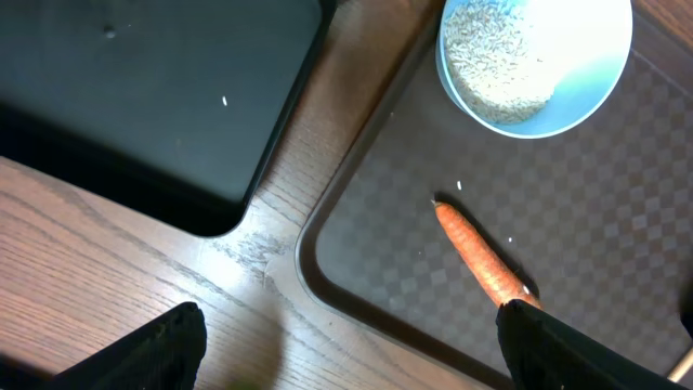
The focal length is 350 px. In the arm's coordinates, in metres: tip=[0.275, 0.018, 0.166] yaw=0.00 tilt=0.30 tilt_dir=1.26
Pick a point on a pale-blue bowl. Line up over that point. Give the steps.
Pale-blue bowl: pixel (588, 25)
Where the gripper would land: (327, 201)
Error right in the image ≈ 0.171 m
Error up in the image ≈ 0.123 m
Image right, in the arm's axes = (cos(yaw), sin(yaw)) = (cos(0.00), sin(0.00)) = (1.000, 0.000)
Image up, in the arm's axes = (-sin(yaw), cos(yaw)) = (0.000, 1.000)
Move = error right · image right + error up · image up = 0.171 · (1.000, 0.000) + 0.123 · (0.000, 1.000) = (0.171, 0.123) m
Goal = tip + move = (0.275, 0.018) + (0.171, 0.123) = (0.446, 0.141) m
Distance to move = √(0.171² + 0.123²) = 0.211 m
Lined up to begin with (within 0.02 m)? 0.211 ≥ 0.02, so no
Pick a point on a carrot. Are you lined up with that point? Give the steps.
Carrot: pixel (504, 287)
Where the gripper would land: (327, 201)
Error right in the image ≈ 0.133 m
Error up in the image ≈ -0.063 m
Image right, in the arm's axes = (cos(yaw), sin(yaw)) = (cos(0.00), sin(0.00)) = (1.000, 0.000)
Image up, in the arm's axes = (-sin(yaw), cos(yaw)) = (0.000, 1.000)
Move = error right · image right + error up · image up = 0.133 · (1.000, 0.000) + (-0.063) · (0.000, 1.000) = (0.133, -0.063) m
Goal = tip + move = (0.275, 0.018) + (0.133, -0.063) = (0.408, -0.045) m
Distance to move = √(0.133² + (-0.063)²) = 0.147 m
Lined up (within 0.02 m)? 0.147 ≥ 0.02, so no
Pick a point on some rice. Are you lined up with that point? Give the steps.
Rice: pixel (496, 61)
Where the gripper would land: (327, 201)
Error right in the image ≈ 0.116 m
Error up in the image ≈ 0.101 m
Image right, in the arm's axes = (cos(yaw), sin(yaw)) = (cos(0.00), sin(0.00)) = (1.000, 0.000)
Image up, in the arm's axes = (-sin(yaw), cos(yaw)) = (0.000, 1.000)
Move = error right · image right + error up · image up = 0.116 · (1.000, 0.000) + 0.101 · (0.000, 1.000) = (0.116, 0.101) m
Goal = tip + move = (0.275, 0.018) + (0.116, 0.101) = (0.391, 0.119) m
Distance to move = √(0.116² + 0.101²) = 0.154 m
Lined up (within 0.02 m)? 0.154 ≥ 0.02, so no
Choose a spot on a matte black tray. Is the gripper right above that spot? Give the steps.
Matte black tray: pixel (574, 196)
Where the gripper would land: (327, 201)
Error right in the image ≈ 0.198 m
Error up in the image ≈ 0.003 m
Image right, in the arm's axes = (cos(yaw), sin(yaw)) = (cos(0.00), sin(0.00)) = (1.000, 0.000)
Image up, in the arm's axes = (-sin(yaw), cos(yaw)) = (0.000, 1.000)
Move = error right · image right + error up · image up = 0.198 · (1.000, 0.000) + 0.003 · (0.000, 1.000) = (0.198, 0.003) m
Goal = tip + move = (0.275, 0.018) + (0.198, 0.003) = (0.473, 0.021) m
Distance to move = √(0.198² + 0.003²) = 0.198 m
Lined up (within 0.02 m)? 0.198 ≥ 0.02, so no
